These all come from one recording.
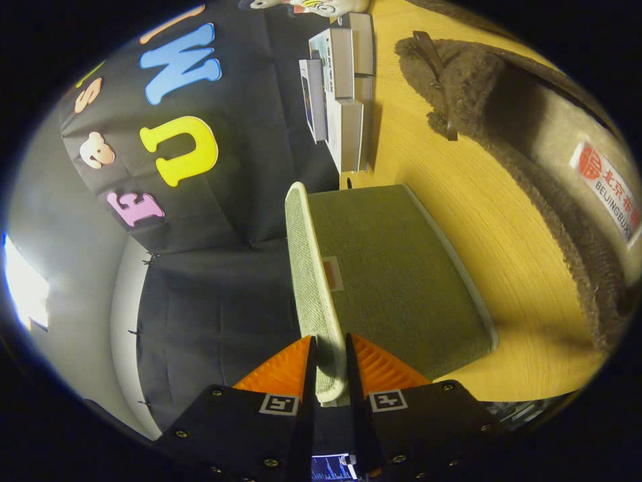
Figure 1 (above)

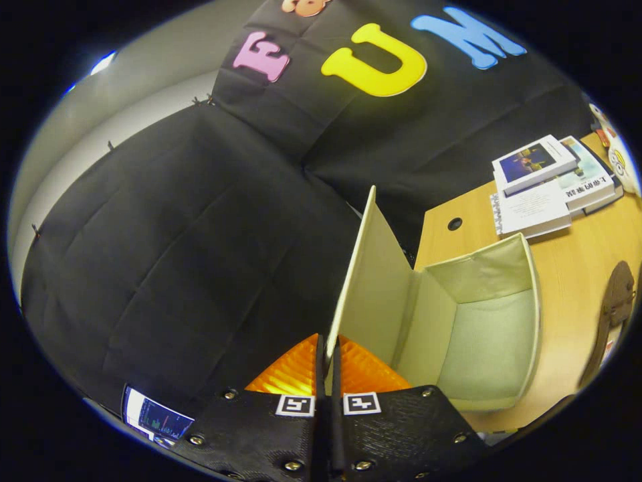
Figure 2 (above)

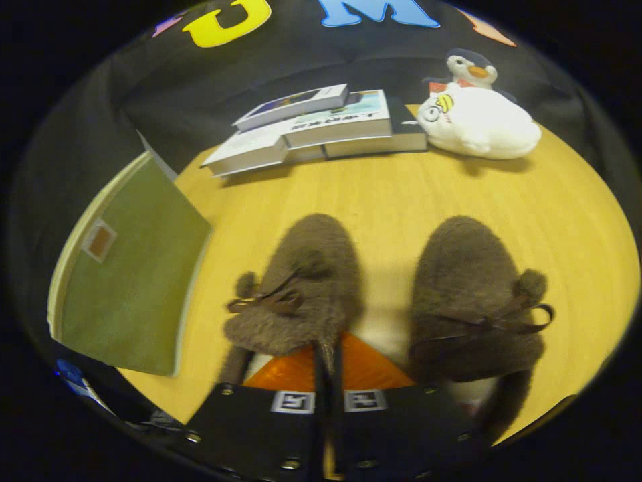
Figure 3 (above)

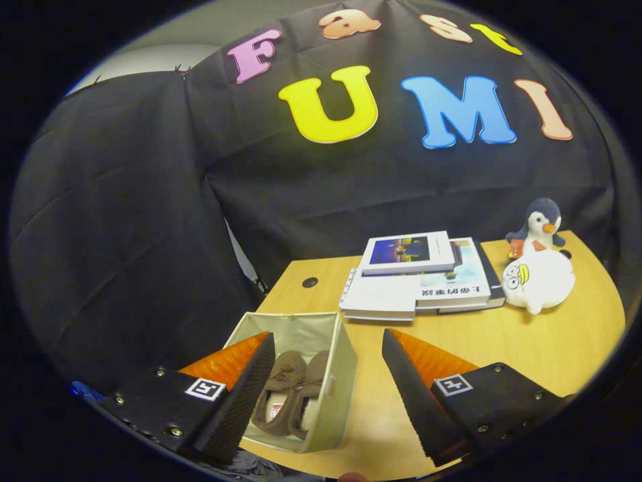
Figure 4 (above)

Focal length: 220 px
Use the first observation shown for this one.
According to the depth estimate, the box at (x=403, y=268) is 19.2 cm from the camera.
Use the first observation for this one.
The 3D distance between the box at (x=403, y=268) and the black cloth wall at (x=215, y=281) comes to 102.5 cm.
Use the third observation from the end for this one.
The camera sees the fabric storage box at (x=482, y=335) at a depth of 30.8 cm.
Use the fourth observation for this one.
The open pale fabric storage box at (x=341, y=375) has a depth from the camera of 27.7 cm.
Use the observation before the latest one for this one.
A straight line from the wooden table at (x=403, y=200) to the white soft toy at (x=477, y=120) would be 17.1 cm long.
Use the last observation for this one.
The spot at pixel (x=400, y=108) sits 53.7 cm from the camera.
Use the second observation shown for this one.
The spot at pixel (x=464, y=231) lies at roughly 54.6 cm from the camera.
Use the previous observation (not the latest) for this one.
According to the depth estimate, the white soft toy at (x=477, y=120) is 18.4 cm from the camera.
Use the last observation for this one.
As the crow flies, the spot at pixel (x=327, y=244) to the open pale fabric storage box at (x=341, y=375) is 64.7 cm.
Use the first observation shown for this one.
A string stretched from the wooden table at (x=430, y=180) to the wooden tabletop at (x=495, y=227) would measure 11.9 cm.
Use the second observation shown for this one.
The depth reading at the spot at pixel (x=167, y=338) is 49.6 cm.
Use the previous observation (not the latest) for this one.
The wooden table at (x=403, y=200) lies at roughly 24.2 cm from the camera.
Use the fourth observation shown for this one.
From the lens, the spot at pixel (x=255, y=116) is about 68.5 cm away.
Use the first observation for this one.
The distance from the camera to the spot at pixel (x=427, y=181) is 24.7 cm.
